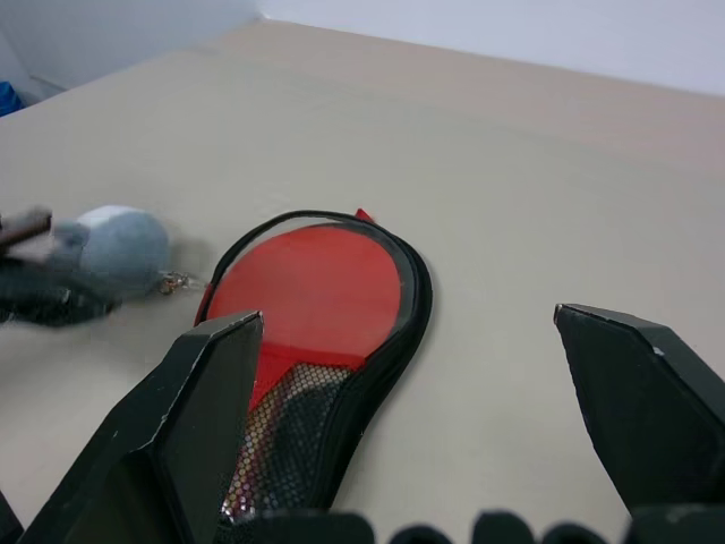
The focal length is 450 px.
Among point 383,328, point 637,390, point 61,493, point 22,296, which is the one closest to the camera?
point 61,493

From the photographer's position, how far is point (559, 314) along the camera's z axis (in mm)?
100

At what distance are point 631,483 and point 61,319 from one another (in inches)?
10.05

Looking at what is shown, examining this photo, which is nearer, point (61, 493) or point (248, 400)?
point (61, 493)

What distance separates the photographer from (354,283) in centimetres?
34.2

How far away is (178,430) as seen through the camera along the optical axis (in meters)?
0.06

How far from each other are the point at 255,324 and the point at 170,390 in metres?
0.04

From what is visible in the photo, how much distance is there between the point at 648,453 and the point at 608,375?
15mm

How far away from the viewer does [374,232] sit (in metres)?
0.38

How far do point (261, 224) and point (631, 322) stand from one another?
1.160 feet

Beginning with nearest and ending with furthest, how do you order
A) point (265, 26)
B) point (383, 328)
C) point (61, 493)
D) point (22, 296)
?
point (61, 493) < point (22, 296) < point (383, 328) < point (265, 26)

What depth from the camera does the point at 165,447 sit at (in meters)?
0.06

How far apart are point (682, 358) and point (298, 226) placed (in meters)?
0.35

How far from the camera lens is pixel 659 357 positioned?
0.07m

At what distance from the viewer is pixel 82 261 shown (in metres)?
0.32

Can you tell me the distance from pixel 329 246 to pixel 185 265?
122 millimetres

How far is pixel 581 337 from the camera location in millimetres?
92

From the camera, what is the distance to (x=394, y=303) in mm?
325

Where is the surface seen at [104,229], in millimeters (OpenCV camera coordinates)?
(-183, -31, 323)

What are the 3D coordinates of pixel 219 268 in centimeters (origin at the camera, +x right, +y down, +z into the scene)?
(-11.1, -0.3, 36.3)

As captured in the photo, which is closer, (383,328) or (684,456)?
(684,456)

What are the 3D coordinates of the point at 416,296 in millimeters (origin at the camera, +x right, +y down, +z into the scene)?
(44, 18, 327)

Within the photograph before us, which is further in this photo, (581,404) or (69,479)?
(581,404)
